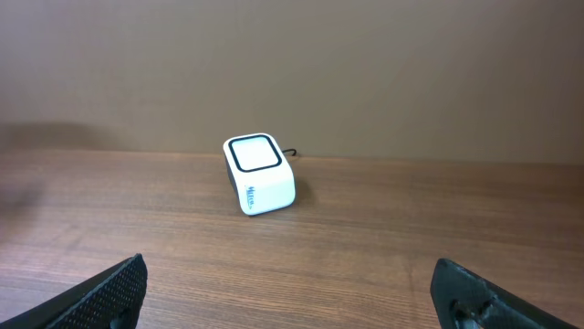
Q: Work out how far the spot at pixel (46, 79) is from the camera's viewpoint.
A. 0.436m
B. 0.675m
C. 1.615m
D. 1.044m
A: B. 0.675m
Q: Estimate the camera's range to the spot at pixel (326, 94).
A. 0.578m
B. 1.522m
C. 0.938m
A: A. 0.578m
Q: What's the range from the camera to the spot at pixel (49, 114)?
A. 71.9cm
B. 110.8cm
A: A. 71.9cm
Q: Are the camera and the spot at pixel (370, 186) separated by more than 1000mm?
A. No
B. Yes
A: A. No
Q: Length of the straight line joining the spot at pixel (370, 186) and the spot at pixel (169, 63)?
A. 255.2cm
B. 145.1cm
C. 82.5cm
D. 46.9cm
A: D. 46.9cm
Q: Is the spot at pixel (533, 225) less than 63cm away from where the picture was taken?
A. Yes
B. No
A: A. Yes
